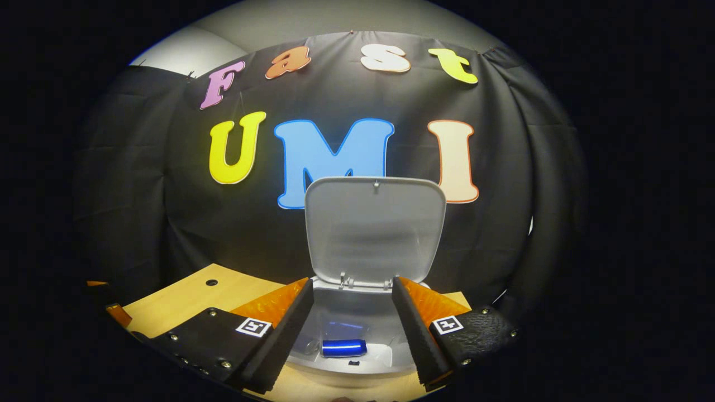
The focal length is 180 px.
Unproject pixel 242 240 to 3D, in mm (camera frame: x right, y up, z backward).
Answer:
(-409, -144, -545)

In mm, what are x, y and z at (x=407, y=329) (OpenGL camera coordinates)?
(34, -89, -83)

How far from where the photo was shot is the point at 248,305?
3.23 inches

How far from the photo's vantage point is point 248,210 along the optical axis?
0.521 meters

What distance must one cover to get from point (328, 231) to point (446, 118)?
0.515m

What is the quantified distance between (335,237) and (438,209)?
0.153 m

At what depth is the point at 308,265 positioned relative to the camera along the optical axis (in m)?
0.537

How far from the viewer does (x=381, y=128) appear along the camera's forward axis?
0.455m

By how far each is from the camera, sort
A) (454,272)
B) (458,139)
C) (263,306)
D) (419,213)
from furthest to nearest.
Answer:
(454,272)
(458,139)
(419,213)
(263,306)

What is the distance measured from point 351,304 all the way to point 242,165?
55.9 cm

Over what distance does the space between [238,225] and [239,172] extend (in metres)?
0.212

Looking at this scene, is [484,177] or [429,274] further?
[429,274]

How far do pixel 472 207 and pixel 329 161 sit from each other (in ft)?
1.518

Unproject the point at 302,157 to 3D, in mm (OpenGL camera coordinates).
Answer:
(-148, 157, -479)

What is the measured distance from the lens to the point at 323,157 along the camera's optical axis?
0.476 metres

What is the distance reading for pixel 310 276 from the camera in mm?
545

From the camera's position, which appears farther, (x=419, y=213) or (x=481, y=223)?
(x=481, y=223)

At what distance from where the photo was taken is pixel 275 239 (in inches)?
20.90

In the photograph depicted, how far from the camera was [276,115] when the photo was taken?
0.472 m

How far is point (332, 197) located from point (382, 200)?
0.216 feet

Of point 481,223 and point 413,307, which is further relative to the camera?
point 481,223

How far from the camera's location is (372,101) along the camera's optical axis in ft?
1.479

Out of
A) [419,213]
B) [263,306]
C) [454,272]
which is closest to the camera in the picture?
[263,306]
